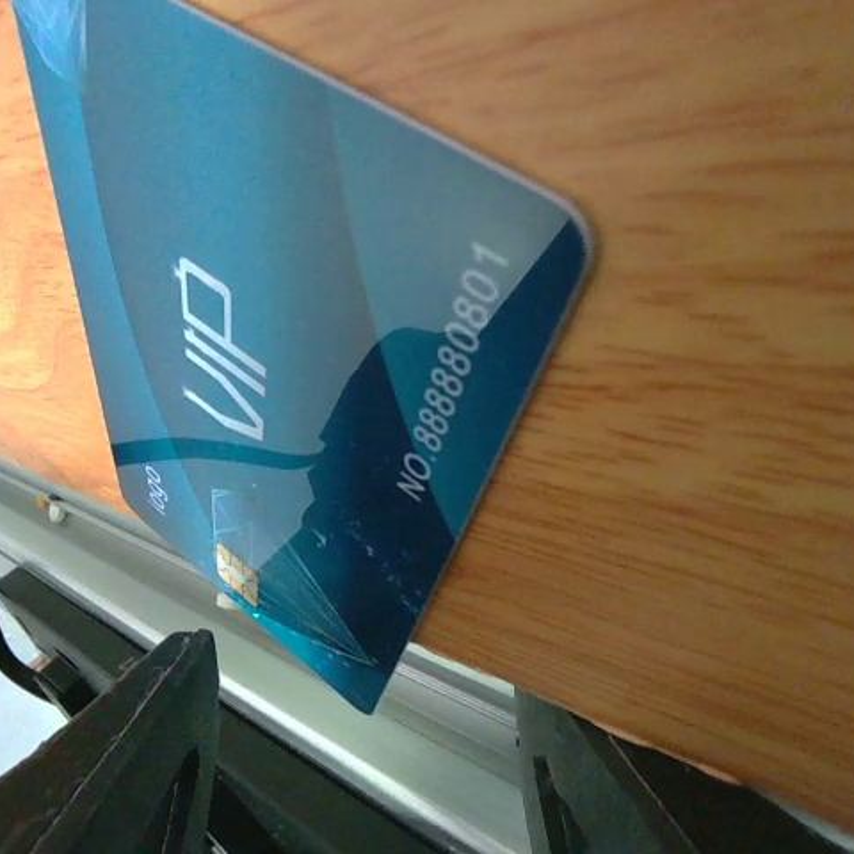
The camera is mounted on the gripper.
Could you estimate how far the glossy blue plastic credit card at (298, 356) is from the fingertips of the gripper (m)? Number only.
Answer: 0.053
